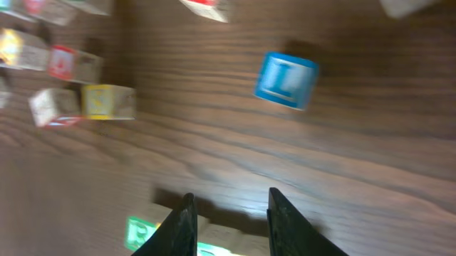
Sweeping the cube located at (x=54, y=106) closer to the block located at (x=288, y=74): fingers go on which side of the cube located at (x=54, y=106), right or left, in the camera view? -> left
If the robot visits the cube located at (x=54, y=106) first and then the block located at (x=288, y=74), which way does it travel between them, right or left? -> right
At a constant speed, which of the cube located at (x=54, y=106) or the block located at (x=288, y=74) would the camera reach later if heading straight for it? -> the cube
